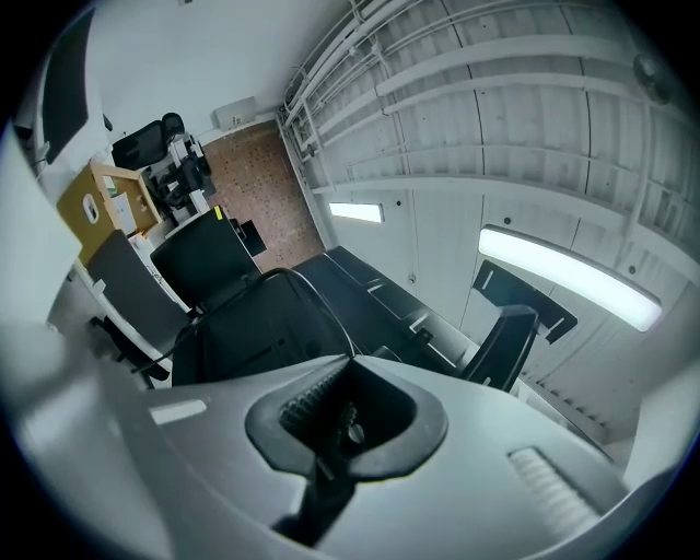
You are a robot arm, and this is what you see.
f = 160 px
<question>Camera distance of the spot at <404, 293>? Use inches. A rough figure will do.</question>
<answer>Close to 18 in.</answer>
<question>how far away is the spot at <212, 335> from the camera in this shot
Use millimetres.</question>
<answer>I'd estimate 380 mm.</answer>
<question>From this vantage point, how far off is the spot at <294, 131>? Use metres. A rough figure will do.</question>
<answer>About 2.27 m from the camera.</answer>
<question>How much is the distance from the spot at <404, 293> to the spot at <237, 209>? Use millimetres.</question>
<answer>The distance is about 3405 mm.</answer>
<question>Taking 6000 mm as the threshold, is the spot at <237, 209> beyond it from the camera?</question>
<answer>No</answer>
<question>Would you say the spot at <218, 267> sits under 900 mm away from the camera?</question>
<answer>Yes</answer>
